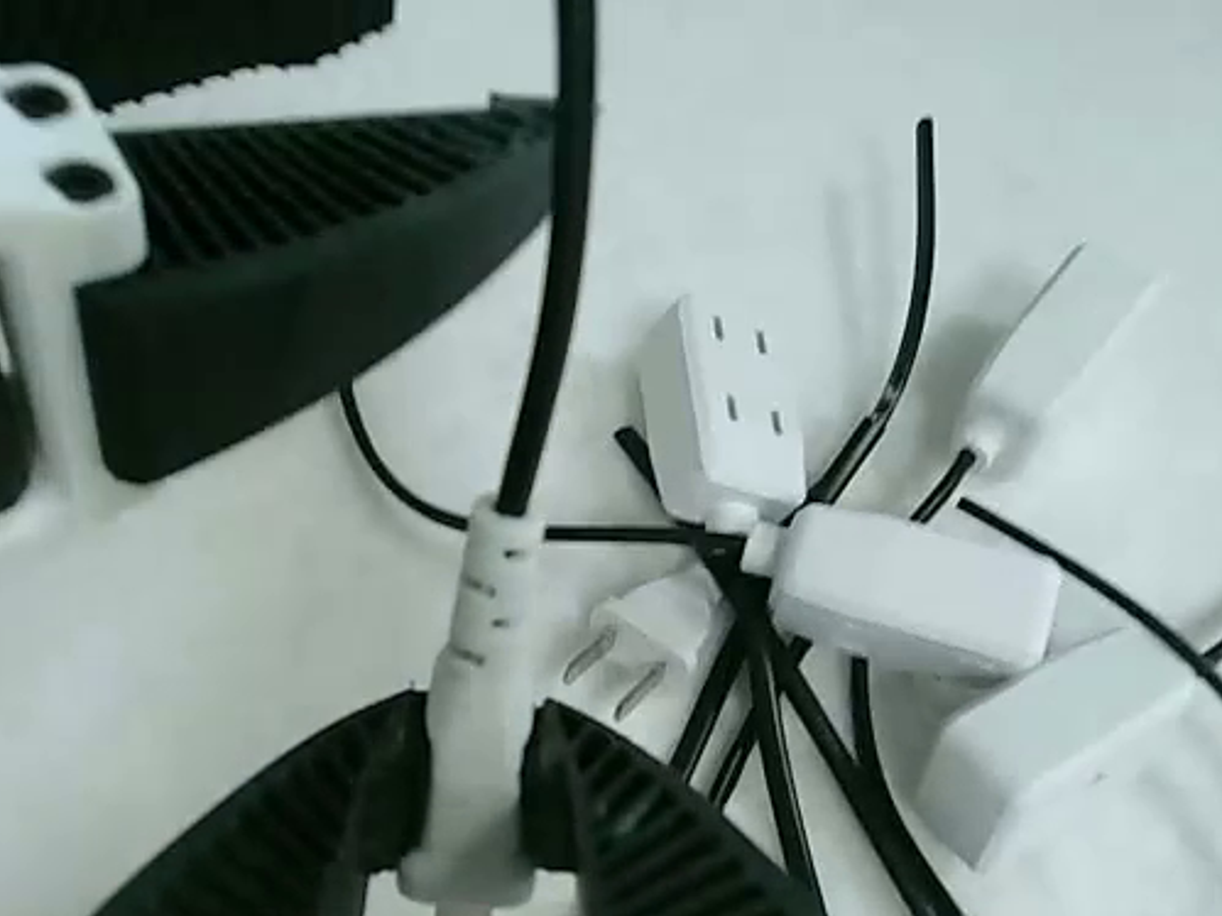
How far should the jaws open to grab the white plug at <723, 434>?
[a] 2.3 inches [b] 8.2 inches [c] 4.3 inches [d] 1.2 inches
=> d
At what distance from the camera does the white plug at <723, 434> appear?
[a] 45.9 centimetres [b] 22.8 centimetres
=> b
